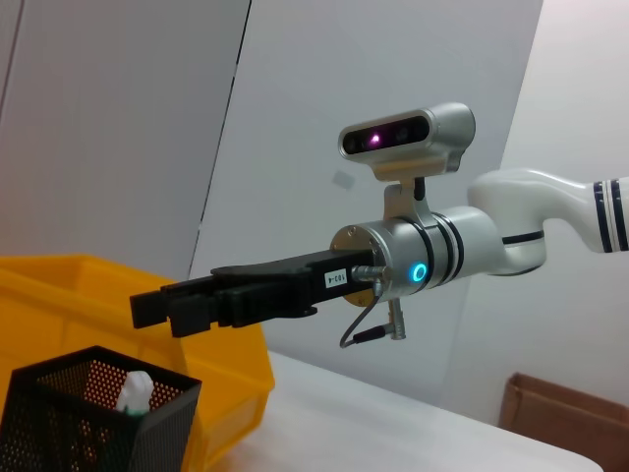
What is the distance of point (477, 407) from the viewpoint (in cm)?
256.2

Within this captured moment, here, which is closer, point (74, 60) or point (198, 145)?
point (74, 60)

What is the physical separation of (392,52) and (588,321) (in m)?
2.037

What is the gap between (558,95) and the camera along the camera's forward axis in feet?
7.939

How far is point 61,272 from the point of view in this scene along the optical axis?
0.540m

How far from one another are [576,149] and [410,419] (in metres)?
2.027

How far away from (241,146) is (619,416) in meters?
2.285

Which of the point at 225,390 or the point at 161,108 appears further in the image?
the point at 161,108

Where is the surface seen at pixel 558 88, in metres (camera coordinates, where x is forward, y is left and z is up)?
(2.421, -1.003, 0.605)

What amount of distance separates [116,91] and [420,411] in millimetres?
516

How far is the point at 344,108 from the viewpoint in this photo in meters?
0.865

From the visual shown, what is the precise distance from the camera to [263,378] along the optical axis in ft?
1.698

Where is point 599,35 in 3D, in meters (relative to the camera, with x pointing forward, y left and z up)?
(2.391, -1.150, 0.804)

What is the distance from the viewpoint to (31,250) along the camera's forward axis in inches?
22.85

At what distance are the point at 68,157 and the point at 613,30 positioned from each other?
7.894 ft

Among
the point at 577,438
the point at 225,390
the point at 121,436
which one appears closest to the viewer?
the point at 121,436

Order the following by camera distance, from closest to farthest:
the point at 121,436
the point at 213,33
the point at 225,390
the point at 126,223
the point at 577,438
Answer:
1. the point at 121,436
2. the point at 225,390
3. the point at 126,223
4. the point at 213,33
5. the point at 577,438

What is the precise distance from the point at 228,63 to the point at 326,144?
0.615ft

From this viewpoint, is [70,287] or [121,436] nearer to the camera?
[121,436]

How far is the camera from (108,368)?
35.3 centimetres

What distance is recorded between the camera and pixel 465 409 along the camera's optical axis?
2572mm

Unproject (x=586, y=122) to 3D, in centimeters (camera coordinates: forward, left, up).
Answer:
(239.4, -110.1, 46.2)

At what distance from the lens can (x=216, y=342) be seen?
52.7 centimetres
